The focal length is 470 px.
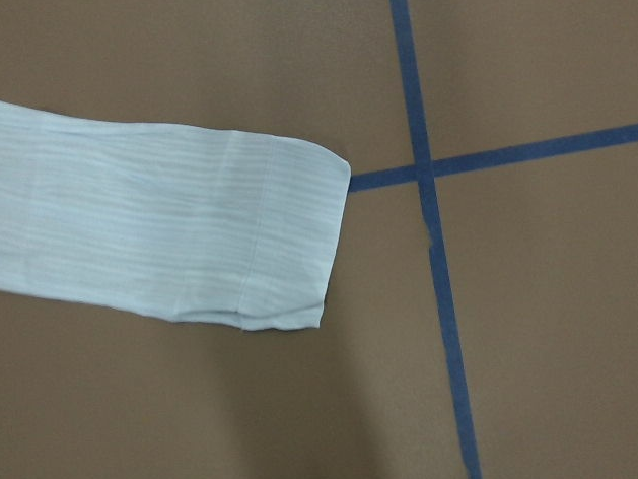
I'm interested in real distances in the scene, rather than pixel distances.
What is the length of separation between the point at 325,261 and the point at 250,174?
71 millimetres

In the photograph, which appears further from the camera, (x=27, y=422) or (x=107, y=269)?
(x=27, y=422)

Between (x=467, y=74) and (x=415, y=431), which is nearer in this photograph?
(x=467, y=74)

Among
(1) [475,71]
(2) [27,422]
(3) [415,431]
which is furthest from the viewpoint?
(2) [27,422]

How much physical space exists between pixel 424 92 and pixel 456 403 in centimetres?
19.1

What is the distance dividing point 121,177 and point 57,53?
91mm

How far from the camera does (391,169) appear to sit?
0.284 meters

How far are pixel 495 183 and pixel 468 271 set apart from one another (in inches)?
2.17

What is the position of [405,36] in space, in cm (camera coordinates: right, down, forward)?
(5.1, -12.0, 27.6)

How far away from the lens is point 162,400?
0.315 m

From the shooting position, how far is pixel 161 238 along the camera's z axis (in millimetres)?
300

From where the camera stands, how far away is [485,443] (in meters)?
0.291

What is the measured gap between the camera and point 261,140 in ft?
0.946

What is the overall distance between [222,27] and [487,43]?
0.522ft

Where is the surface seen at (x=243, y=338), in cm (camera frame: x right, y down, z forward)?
(-4.9, 6.4, 30.5)

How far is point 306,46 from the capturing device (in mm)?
284

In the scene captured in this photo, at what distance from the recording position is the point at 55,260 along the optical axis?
308mm

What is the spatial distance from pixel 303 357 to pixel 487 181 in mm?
158

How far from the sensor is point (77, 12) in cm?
29.8

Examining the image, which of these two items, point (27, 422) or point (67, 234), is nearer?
point (67, 234)

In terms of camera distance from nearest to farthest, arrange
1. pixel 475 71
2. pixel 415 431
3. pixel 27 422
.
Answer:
pixel 475 71 < pixel 415 431 < pixel 27 422

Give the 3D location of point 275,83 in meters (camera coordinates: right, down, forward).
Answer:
(-0.027, -0.096, 0.288)

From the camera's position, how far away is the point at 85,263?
0.306 meters
